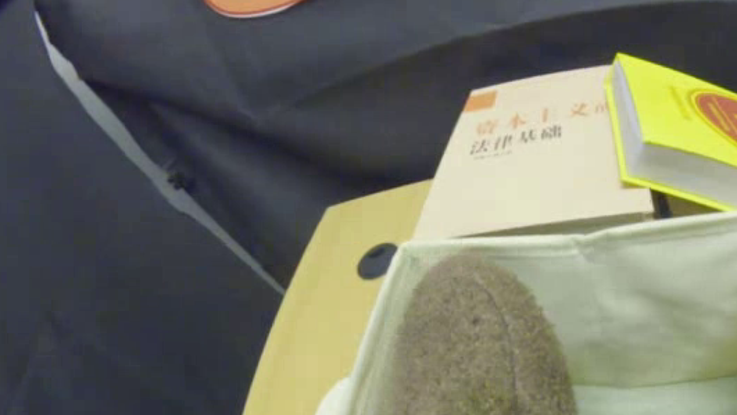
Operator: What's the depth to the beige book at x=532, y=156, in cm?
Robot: 31.9 centimetres
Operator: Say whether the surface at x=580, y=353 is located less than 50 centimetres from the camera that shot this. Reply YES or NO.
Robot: YES
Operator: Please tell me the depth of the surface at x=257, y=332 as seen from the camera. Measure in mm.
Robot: 885 millimetres
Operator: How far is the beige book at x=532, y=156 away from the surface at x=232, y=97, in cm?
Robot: 53.5 centimetres
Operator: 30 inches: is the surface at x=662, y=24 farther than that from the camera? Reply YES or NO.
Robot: NO
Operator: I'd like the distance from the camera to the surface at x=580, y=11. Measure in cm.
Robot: 46.6 centimetres
